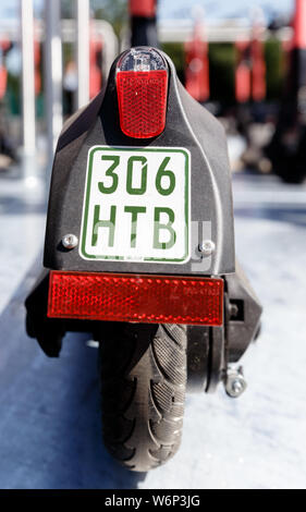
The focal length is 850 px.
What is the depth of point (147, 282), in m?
0.424
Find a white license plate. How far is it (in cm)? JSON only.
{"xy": [136, 205], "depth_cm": 44.0}
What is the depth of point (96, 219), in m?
0.440
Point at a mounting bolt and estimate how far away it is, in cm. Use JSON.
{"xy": [235, 382], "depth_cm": 51.8}
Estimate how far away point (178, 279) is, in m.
0.423
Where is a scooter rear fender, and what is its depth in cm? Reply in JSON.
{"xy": [174, 135], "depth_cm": 45.0}
